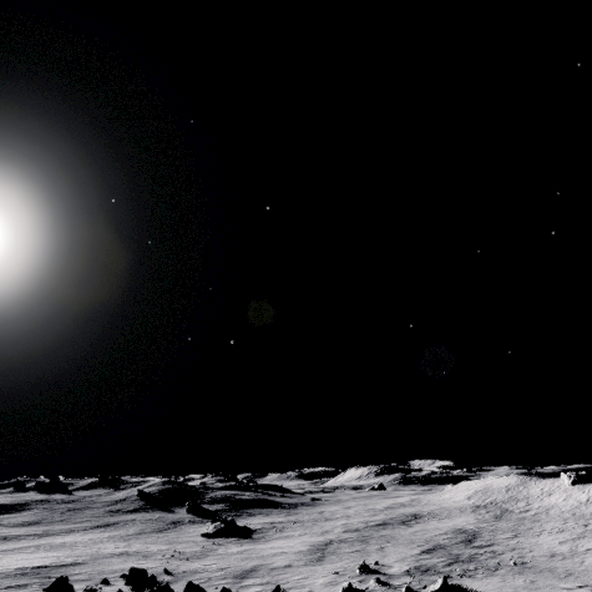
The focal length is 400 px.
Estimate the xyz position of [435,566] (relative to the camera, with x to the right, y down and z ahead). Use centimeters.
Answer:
(1268, 2462, 3234)

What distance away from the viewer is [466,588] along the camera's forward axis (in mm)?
25044

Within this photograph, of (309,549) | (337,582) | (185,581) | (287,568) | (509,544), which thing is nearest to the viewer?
(337,582)

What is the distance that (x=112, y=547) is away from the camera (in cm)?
5412

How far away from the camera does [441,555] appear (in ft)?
120

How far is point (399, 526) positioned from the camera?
58742 mm

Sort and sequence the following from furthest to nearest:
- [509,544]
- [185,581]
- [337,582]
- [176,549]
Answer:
[176,549] > [509,544] > [185,581] > [337,582]

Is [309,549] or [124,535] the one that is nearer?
[309,549]

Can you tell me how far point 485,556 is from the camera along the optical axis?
34886 mm

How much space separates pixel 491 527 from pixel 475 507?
78.7 ft

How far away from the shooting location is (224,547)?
1997 inches

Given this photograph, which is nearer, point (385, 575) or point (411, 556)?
point (385, 575)

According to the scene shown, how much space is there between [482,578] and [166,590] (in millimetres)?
24518

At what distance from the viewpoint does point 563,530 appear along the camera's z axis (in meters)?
43.3

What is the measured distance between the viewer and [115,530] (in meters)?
74.5

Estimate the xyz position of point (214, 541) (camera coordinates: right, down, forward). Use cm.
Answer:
(-1175, 3734, 5766)

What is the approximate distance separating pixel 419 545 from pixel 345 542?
994 cm

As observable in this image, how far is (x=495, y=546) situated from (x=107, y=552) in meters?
47.2

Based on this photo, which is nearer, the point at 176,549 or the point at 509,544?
the point at 509,544

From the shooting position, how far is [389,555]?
38.6m

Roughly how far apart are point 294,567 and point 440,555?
1486 cm

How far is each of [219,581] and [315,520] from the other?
155 ft

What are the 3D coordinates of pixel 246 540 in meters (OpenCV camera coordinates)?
(-7.09, 37.05, 57.06)
